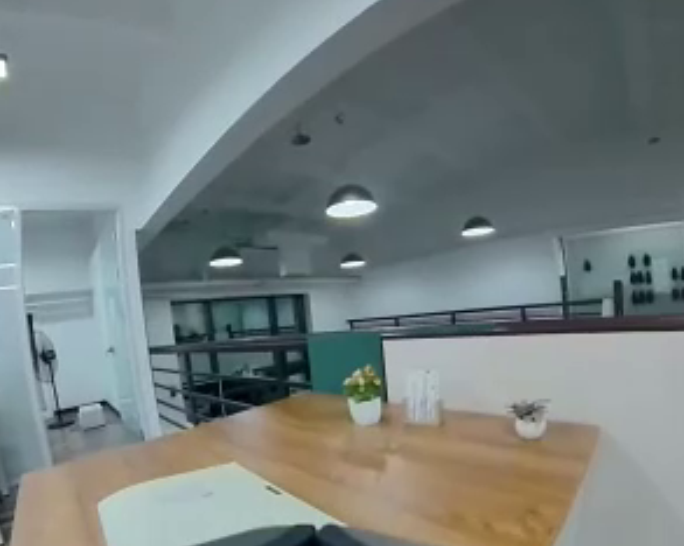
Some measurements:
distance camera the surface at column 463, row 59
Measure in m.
3.16 metres
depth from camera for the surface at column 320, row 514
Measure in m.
0.36 metres
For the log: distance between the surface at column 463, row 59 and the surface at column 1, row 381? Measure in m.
4.95 metres
